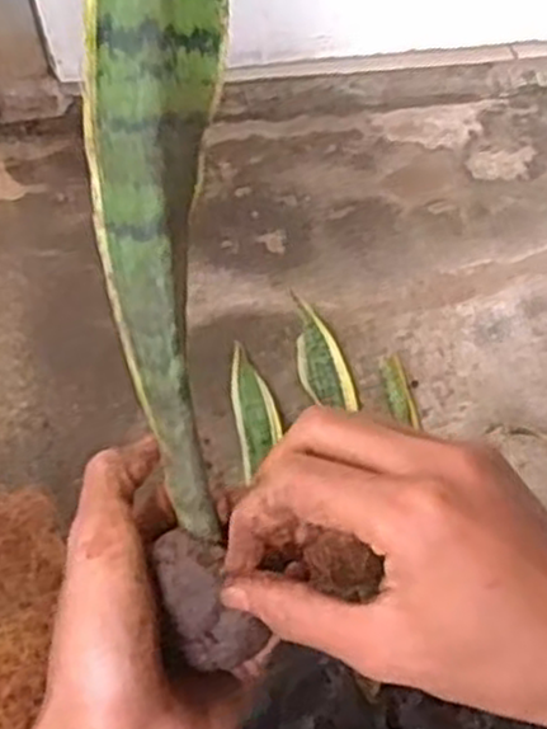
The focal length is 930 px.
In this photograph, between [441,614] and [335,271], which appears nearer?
[441,614]

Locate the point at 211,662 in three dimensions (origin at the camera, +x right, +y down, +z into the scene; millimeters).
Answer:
(-20, 101, 335)

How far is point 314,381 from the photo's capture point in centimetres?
94.0

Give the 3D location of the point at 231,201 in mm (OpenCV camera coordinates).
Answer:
(-50, -200, 1131)

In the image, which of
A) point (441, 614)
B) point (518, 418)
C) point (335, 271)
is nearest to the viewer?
point (441, 614)

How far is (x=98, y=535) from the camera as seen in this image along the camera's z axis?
0.322 m

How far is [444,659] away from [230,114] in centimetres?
101.0

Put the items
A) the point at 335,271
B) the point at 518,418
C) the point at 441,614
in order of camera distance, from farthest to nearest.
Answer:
the point at 335,271, the point at 518,418, the point at 441,614

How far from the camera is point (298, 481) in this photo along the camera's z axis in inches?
11.17

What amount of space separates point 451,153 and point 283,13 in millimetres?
283

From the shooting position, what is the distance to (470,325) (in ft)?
3.238

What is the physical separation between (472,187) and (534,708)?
0.916 m

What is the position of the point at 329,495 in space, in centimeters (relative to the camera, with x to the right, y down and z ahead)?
(1.7, 3.9, 28.2)

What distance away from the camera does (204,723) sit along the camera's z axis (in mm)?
325

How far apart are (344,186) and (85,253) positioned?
0.321m

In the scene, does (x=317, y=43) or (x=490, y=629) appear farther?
(x=317, y=43)

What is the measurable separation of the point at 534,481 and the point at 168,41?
2.191ft

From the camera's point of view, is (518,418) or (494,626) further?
(518,418)

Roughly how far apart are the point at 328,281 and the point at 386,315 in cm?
8.2

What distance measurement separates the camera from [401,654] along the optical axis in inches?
11.47

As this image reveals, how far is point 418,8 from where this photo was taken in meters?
1.199

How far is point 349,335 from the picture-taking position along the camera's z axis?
3.239ft

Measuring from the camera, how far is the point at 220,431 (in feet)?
3.091
